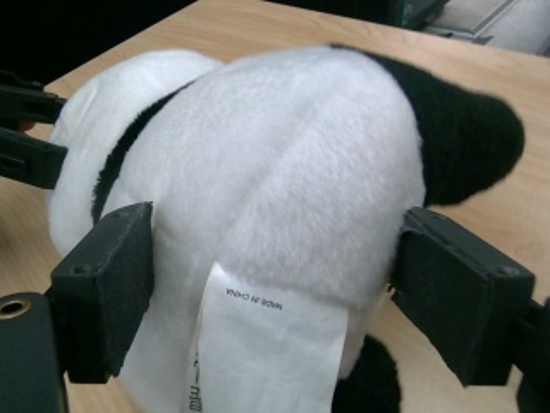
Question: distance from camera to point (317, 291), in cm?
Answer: Estimated at 9.8 centimeters.

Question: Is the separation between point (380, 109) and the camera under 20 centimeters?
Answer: yes

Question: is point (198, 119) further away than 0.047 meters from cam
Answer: yes

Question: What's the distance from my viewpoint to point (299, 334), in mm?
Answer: Maybe 97 millimeters.

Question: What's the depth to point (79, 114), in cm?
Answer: Roughly 17.6 centimeters.

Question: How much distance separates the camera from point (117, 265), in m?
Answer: Looks like 0.071 meters.

